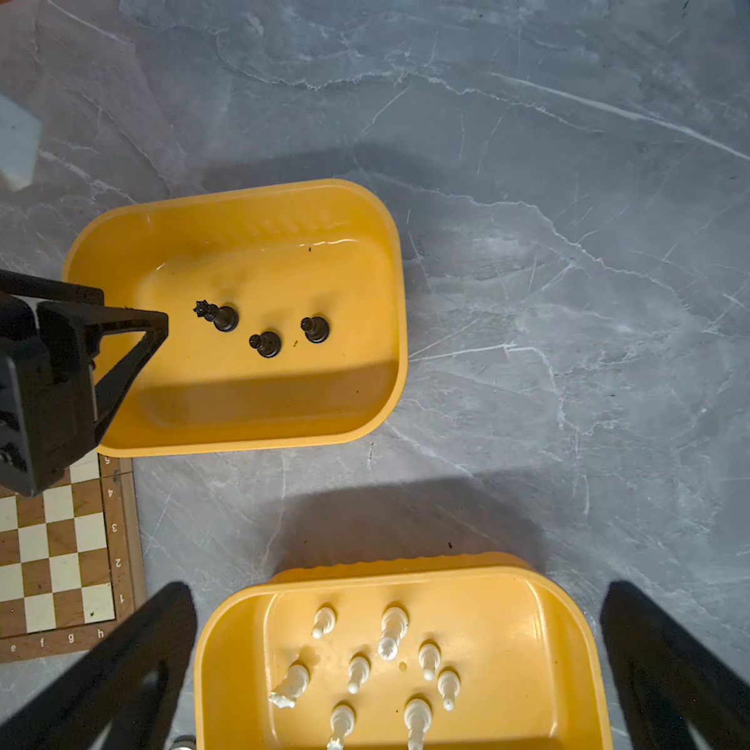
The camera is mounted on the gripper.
(1) Determine if the white pawn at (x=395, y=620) sits right or left of the board at (x=54, y=542) in the picture.
A. right B. left
Solution: A.
(2) right or left: where does the yellow tray at (x=292, y=254) have to go to get to the board at (x=54, y=542)?
A. right B. left
Solution: B.
(3) If the yellow tray at (x=292, y=254) were slid to the white pawn, which way would it move in the image, down or up?
A. down B. up
Solution: A.
(4) With respect to the board at (x=54, y=542), does the yellow tray at (x=292, y=254) appear down or up in the frame?
A. down B. up
Solution: B.
